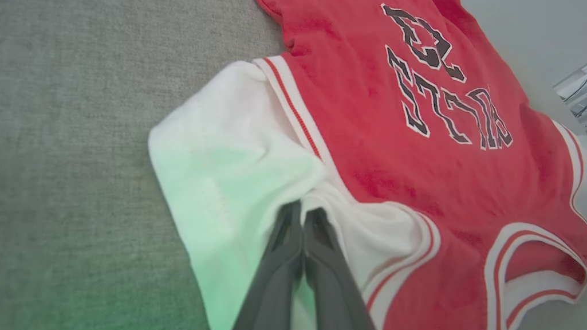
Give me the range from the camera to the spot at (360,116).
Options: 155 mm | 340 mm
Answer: 155 mm
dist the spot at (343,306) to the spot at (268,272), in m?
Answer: 0.020 m
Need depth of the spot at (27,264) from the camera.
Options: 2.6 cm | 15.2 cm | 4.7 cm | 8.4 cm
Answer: 8.4 cm
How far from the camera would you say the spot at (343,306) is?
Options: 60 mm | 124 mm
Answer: 60 mm
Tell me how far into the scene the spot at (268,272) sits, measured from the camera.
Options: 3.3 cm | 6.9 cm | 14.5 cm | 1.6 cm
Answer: 6.9 cm
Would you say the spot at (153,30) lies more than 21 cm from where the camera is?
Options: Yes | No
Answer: No
